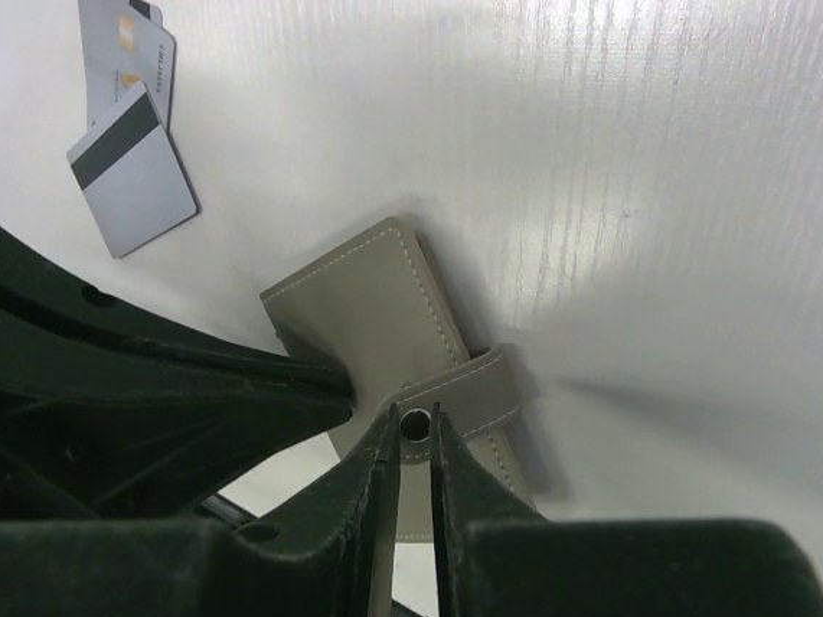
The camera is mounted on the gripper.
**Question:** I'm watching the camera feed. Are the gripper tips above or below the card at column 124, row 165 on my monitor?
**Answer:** In the frame, the gripper tips are below the card at column 124, row 165.

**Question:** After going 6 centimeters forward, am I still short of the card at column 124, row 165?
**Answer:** yes

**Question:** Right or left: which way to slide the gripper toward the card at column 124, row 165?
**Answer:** The answer is left.

